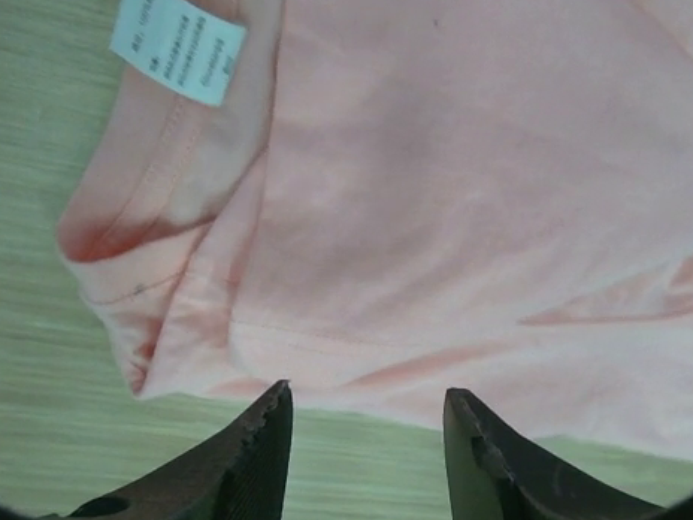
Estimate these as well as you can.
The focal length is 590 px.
Q1. The small white tag at (185, 48): which way does the pink cloth at (557, 190) have to move to get there, right or left? Format: JSON
A1. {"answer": "left"}

Q2. Can you tell me whether moving the gripper 20 cm forward would bring its fingertips beyond the pink cloth at (557, 190)? Format: JSON
A2. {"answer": true}

Q3. The pink cloth at (557, 190) is the goal: which vertical direction on screen gets the small white tag at (185, 48) there? Format: JSON
A3. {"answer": "down"}

